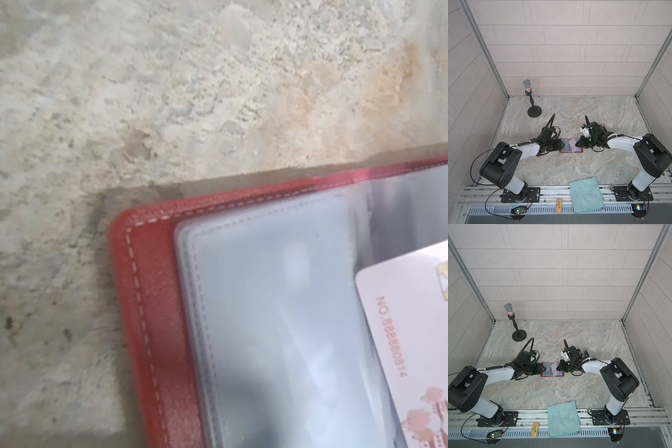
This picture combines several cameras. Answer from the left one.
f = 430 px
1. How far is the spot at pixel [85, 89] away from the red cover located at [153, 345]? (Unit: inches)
2.1
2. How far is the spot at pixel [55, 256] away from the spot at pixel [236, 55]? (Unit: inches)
2.5
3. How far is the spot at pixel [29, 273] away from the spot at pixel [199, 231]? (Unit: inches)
1.4
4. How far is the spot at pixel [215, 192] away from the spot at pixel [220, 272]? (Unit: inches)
0.7
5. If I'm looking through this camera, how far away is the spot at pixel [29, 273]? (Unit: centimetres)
8.5
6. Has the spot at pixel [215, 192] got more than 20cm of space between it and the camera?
No
